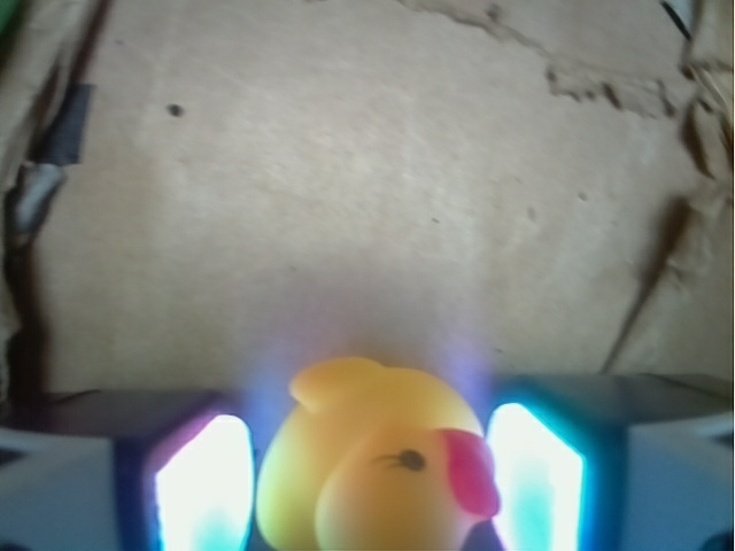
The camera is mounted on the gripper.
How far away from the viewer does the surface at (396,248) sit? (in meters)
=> 0.056 meters, roughly.
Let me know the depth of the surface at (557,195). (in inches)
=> It's 2.2 inches away.
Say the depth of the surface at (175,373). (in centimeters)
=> 5.6 centimeters from the camera.
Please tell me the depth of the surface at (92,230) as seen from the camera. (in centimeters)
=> Somewhere near 5.4 centimeters.
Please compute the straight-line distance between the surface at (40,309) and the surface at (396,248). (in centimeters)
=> About 5.4 centimeters.
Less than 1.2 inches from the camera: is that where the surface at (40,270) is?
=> no
